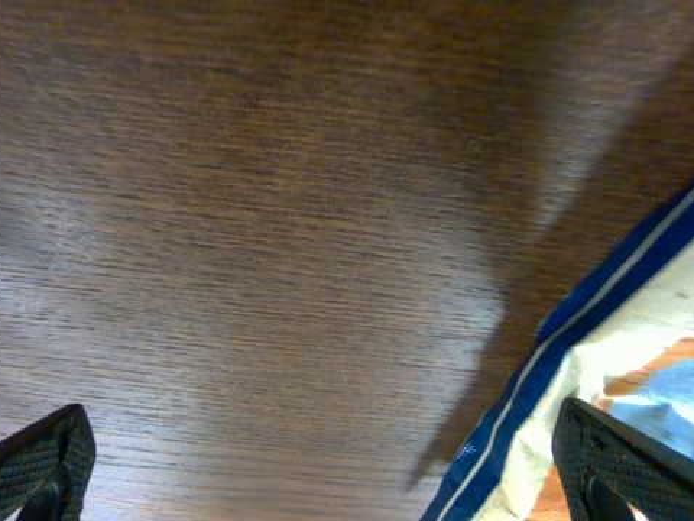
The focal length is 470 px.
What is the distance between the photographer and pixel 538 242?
0.308ft

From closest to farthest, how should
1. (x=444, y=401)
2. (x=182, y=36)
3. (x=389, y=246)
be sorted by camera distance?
(x=182, y=36), (x=389, y=246), (x=444, y=401)

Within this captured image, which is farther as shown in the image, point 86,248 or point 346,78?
point 86,248

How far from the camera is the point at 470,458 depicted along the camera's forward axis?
133 millimetres

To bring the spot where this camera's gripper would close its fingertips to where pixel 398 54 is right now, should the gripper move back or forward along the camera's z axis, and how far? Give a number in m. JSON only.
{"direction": "back", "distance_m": 0.019}

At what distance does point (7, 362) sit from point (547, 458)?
0.15m

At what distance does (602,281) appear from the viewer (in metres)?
0.10

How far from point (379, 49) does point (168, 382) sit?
99 mm

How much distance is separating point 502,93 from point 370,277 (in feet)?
0.14

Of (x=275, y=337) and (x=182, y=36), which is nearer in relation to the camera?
(x=182, y=36)

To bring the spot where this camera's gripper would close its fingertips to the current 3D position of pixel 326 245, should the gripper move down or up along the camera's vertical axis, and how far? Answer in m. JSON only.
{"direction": "up", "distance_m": 0.037}

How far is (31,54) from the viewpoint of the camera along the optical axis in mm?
79

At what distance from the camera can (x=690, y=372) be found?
0.354ft

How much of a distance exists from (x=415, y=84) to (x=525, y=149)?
23mm

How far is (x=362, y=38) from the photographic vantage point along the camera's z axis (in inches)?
2.95

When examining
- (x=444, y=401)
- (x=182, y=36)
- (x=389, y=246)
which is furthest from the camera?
(x=444, y=401)

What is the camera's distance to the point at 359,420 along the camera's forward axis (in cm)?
12.9

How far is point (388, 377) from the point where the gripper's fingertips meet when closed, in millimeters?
28

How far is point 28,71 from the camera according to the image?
0.08 meters

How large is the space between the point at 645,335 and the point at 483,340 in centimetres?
3.3

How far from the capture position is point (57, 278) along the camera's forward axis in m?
0.11

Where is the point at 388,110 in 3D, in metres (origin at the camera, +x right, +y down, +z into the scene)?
(0.007, -0.026, 0.081)

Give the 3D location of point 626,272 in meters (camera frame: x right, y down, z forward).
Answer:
(0.056, 0.002, 0.095)

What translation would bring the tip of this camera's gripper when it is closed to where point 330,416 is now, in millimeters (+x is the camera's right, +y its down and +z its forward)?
(0, 9, 34)

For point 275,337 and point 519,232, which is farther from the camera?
point 275,337

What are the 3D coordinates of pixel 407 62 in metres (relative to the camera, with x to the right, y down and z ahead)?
(0.010, -0.032, 0.077)

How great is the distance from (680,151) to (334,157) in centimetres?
5.9
